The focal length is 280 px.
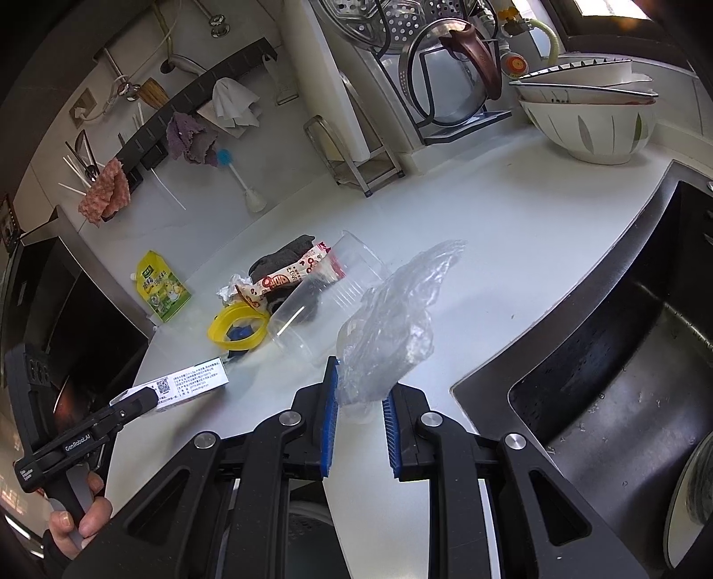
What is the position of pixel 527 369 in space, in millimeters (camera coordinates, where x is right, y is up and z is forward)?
(95, -37, 129)

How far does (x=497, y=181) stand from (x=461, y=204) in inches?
2.59

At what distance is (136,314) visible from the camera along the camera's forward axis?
0.594 m

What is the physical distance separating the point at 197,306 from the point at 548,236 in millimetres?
634

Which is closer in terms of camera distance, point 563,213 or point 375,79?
point 563,213

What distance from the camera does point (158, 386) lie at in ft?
0.608

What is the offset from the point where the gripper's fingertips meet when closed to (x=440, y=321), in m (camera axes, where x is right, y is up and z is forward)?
(0.057, 0.024, 0.058)

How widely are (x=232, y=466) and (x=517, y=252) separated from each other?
227 millimetres

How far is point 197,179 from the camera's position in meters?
0.524

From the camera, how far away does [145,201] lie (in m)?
0.498

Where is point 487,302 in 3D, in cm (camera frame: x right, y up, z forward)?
(9.1, 0.1, 17.6)

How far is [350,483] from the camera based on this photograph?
0.134 meters

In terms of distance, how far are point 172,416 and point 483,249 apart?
1.342 ft

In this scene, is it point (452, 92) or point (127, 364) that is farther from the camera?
point (127, 364)

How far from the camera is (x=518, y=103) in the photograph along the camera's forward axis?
0.343m

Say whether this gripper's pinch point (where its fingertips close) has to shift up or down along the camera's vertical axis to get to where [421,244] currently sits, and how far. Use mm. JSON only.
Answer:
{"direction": "up", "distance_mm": 96}

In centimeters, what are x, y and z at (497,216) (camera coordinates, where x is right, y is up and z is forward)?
(13.8, 8.6, 23.6)

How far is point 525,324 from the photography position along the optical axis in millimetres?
149

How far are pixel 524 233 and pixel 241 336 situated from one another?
308 mm

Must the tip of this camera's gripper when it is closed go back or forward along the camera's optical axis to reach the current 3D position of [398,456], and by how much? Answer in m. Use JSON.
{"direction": "back", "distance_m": 0.061}

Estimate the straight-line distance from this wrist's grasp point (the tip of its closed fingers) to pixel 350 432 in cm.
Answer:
5.5

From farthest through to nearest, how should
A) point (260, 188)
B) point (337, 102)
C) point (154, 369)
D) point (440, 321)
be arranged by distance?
point (260, 188), point (154, 369), point (337, 102), point (440, 321)

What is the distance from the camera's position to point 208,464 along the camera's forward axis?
55mm

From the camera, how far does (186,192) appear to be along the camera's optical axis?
0.529 meters

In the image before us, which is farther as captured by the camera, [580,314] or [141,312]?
[141,312]

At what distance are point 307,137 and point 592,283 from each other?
62.0 centimetres

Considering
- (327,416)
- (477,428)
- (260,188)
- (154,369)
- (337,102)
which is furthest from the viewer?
(260,188)
